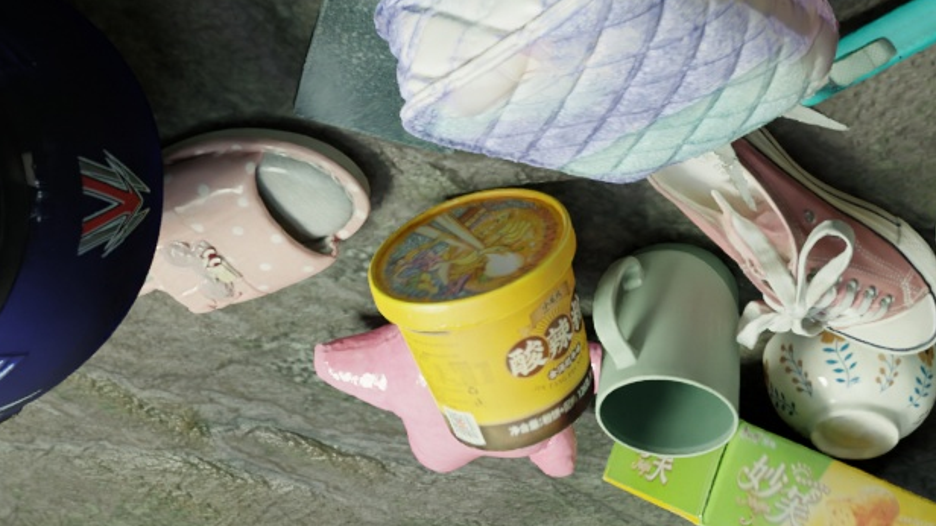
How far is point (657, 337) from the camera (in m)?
0.788
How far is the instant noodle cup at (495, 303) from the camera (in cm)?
80.6
